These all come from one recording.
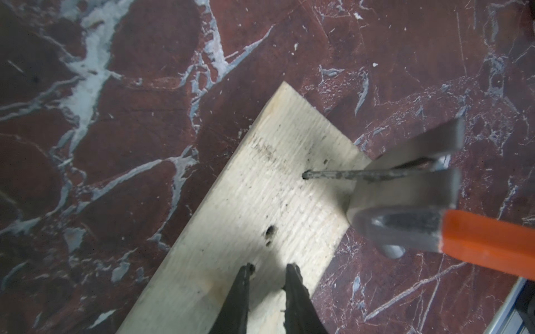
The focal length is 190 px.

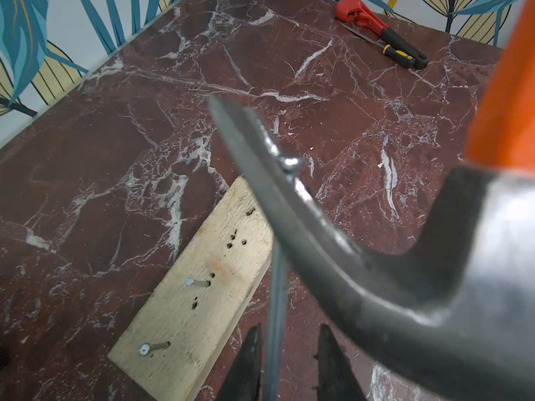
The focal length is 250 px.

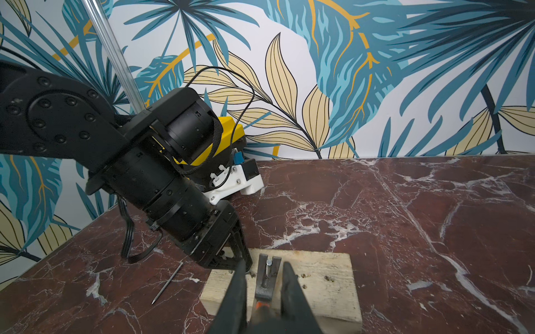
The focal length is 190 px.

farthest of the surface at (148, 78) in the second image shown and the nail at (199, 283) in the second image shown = The surface at (148, 78) in the second image shown
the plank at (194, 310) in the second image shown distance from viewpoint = 0.247 metres
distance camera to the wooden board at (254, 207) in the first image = 0.098 metres
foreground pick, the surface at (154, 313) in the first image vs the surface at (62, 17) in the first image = The surface at (154, 313) in the first image
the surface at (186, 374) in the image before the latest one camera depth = 0.226 metres
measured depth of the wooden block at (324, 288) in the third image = 0.235 metres
